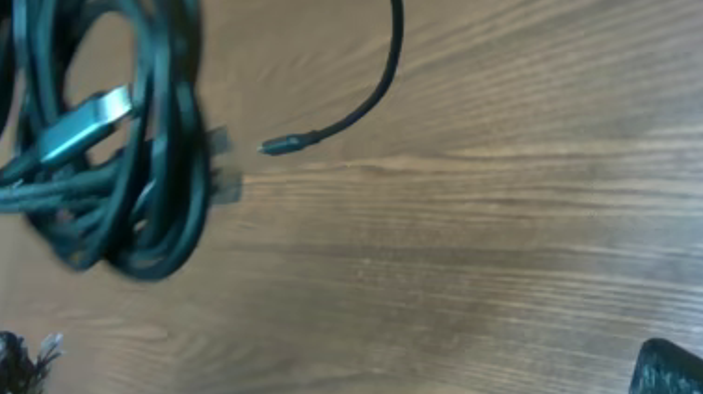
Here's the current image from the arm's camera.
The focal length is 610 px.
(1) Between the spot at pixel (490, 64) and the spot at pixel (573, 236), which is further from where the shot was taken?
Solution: the spot at pixel (490, 64)
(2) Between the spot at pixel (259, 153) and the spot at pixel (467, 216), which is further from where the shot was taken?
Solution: the spot at pixel (259, 153)
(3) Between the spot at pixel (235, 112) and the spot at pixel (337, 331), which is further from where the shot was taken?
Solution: the spot at pixel (235, 112)
